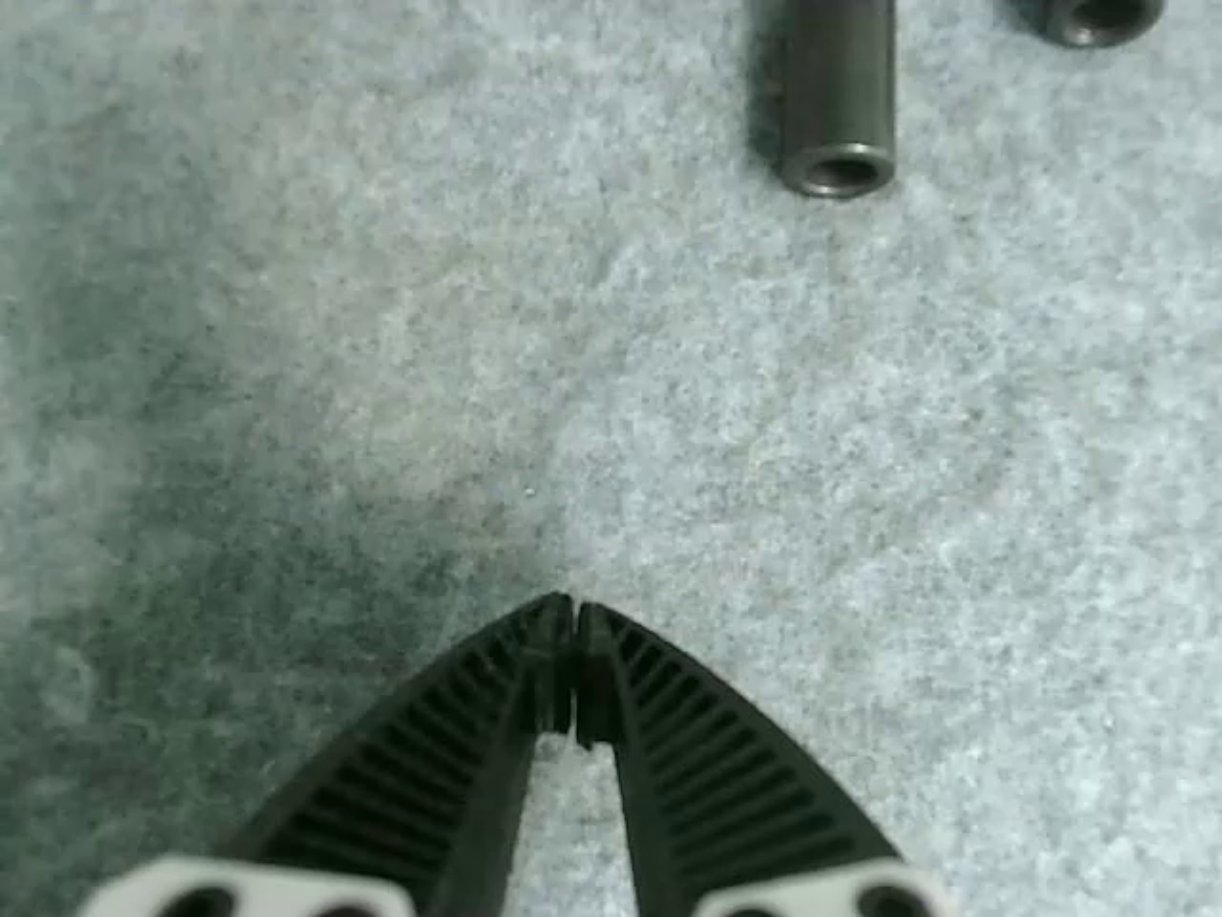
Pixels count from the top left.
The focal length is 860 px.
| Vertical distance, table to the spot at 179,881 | 6 centimetres. |
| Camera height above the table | 14 centimetres. |
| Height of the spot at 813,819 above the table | 5 centimetres. |
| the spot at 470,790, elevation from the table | 4 centimetres. |
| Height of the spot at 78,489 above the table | 0 centimetres. |
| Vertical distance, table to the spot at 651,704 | 3 centimetres. |
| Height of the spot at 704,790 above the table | 4 centimetres. |
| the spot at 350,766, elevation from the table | 4 centimetres. |
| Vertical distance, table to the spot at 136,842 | 0 centimetres. |
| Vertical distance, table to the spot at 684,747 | 4 centimetres. |
